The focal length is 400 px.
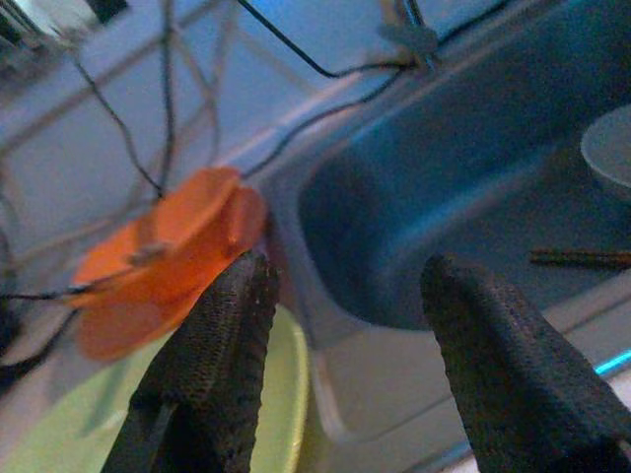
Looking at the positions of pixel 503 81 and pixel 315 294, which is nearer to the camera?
pixel 315 294

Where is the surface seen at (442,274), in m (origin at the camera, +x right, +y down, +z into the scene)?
(0.029, 0.008, 0.092)

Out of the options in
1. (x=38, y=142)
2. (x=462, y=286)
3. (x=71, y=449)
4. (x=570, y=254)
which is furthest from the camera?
(x=38, y=142)

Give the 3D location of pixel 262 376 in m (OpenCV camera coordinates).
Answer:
(-0.012, 0.029, 0.085)

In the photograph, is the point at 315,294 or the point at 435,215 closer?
the point at 315,294

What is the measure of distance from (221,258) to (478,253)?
28.8cm

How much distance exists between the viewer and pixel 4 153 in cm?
47.5

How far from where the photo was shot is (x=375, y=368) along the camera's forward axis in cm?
19.2

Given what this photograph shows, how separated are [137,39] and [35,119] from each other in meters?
0.15

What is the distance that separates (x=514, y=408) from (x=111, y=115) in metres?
0.52

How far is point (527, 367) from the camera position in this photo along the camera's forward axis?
0.203 ft

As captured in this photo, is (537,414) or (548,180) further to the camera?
(548,180)

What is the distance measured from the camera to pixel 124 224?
21.02 inches

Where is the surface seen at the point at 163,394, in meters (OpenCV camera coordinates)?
(-0.023, 0.023, 0.060)

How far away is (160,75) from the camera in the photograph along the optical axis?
0.46 metres

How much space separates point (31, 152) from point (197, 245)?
0.33 meters

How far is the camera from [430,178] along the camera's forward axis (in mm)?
487

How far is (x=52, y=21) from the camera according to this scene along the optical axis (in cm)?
43.7

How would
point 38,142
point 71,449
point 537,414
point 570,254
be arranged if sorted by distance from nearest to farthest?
1. point 537,414
2. point 71,449
3. point 570,254
4. point 38,142

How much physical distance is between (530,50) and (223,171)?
1.196 ft

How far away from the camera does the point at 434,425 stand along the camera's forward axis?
155 mm

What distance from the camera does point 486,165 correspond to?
1.600ft

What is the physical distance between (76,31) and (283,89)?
243 millimetres
